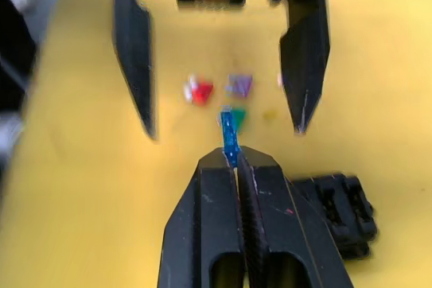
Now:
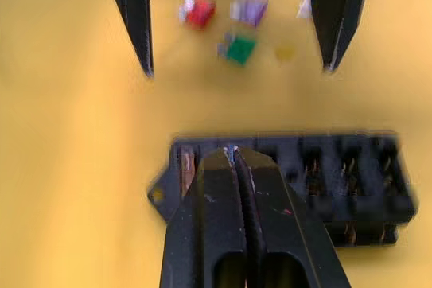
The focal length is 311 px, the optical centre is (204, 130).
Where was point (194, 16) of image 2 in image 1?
[198, 96]
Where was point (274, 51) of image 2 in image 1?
[263, 117]
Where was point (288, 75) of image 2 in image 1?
[275, 136]
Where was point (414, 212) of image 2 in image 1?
[378, 232]
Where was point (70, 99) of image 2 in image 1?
[110, 171]
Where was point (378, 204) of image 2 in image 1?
[349, 230]
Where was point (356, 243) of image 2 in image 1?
hidden
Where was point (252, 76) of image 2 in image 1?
[248, 139]
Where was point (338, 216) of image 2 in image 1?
hidden
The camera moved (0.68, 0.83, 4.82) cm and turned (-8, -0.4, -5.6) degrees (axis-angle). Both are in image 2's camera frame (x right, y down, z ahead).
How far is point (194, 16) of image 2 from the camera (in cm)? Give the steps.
Match in image 1: (198, 96)
Lens distortion: small
Without the rotation = (198, 96) rotated by (8, 0.4, 5.6) degrees = (206, 51)
Disparity in y = 51 - 16 = 35 px
Pixels from centre = 51 - 130 = -79 px
Depth = (focal length * move down - pixels from centre * move ahead) / disparity = (311 * 0.83 - (-79) * 4.82) / 35 = (258.13 - (-380.78)) / 35 = 638.91 / 35 = 18.3 cm
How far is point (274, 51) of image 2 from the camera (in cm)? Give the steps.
Match in image 1: (263, 117)
Lens distortion: small
Without the rotation = (263, 117) rotated by (8, 0.4, 5.6) degrees = (269, 79)
Disparity in y = 79 - 51 = 28 px
Pixels from centre = 79 - 130 = -51 px
Depth = (focal length * move down - pixels from centre * move ahead) / disparity = (311 * 0.83 - (-51) * 4.82) / 28 = (258.13 - (-245.82)) / 28 = 503.95 / 28 = 18.0 cm
